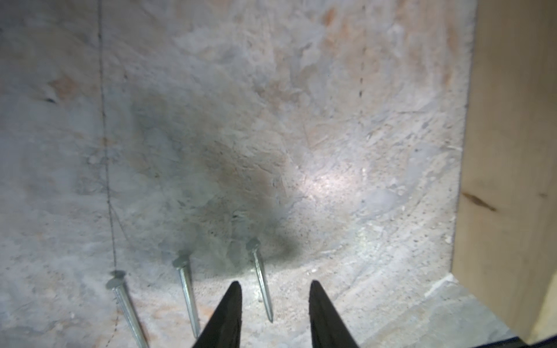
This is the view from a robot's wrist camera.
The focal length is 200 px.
Distance from the fingertips to the wooden block at pixel (505, 237): ten centimetres.
To aim the arm at the nail at pixel (115, 284), jog it eight centimetres to the left and zero centimetres up.
